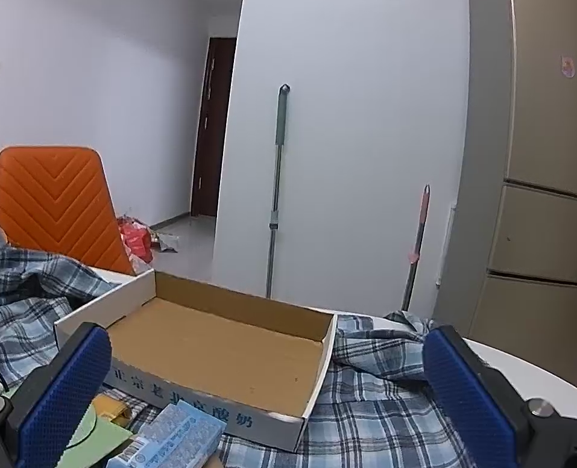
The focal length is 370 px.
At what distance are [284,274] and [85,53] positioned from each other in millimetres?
1992

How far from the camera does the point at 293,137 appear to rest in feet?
4.644

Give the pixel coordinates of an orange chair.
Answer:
(54, 202)

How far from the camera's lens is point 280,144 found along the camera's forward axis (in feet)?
4.622

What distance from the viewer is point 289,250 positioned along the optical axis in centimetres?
150.5

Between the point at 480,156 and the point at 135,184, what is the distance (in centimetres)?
278.5

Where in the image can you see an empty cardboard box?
(217,347)

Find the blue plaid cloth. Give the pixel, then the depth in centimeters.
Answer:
(386, 449), 26.2 centimeters

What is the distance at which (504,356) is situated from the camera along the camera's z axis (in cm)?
42.8

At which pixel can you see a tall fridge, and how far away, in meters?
(561, 153), 0.800 meters

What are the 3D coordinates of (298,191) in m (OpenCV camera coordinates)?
(0.041, -0.165, 1.453)

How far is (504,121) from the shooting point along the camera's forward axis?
87.3 centimetres

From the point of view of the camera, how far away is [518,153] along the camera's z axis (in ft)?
2.727

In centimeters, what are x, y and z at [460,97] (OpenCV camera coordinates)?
(68.0, -52.5, 127.0)

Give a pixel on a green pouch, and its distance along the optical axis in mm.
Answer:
(87, 447), 178 mm

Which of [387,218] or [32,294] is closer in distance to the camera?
[32,294]

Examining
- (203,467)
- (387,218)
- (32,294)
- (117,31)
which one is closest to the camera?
(203,467)

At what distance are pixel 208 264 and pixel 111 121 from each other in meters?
1.361

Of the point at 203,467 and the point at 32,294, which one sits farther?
the point at 32,294

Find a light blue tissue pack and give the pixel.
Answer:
[162,449]

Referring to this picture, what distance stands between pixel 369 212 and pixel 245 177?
51.0cm

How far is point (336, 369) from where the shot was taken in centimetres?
37.7

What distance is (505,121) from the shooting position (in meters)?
0.865
